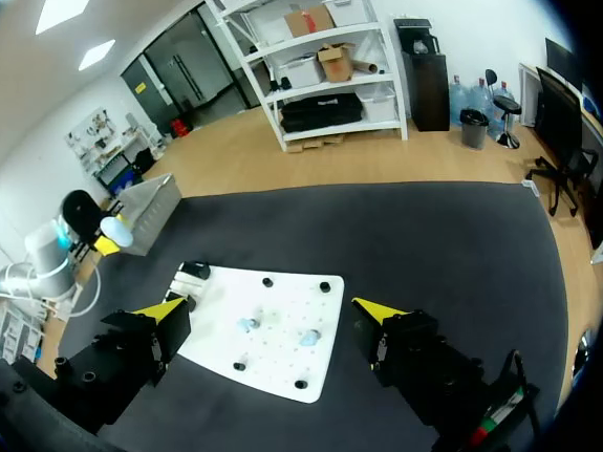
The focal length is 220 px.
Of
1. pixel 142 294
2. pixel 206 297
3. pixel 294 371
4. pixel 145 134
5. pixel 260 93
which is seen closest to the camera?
pixel 294 371

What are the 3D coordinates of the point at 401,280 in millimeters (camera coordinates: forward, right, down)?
(252, 125, 67)

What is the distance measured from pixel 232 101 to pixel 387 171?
3222 millimetres

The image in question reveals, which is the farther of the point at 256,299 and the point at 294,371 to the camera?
the point at 256,299

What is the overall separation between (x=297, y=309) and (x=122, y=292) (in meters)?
0.442

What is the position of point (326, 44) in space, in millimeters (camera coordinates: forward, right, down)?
(1231, 229, -1337)

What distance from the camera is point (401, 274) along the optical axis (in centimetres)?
25.6

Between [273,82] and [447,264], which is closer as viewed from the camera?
[447,264]

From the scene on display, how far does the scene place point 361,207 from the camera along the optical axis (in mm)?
349

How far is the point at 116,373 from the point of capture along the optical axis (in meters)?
0.037

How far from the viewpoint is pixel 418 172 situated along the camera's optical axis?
4.518 feet

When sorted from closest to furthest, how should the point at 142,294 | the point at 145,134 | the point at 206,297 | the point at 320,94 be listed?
1. the point at 206,297
2. the point at 142,294
3. the point at 320,94
4. the point at 145,134

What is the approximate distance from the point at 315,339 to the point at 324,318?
0.096 ft

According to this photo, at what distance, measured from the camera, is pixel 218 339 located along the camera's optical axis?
261mm

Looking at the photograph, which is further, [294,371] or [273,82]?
[273,82]

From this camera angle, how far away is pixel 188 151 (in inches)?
125.73

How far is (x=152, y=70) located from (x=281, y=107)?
334.2 centimetres

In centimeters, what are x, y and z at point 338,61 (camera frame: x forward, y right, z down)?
(125.5, 29.6, -117.1)

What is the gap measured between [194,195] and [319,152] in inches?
52.18

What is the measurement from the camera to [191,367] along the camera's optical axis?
9.54 inches

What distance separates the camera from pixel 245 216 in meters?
0.421

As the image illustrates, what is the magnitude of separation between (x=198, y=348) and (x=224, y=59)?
3.968 metres

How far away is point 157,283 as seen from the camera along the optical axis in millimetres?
371
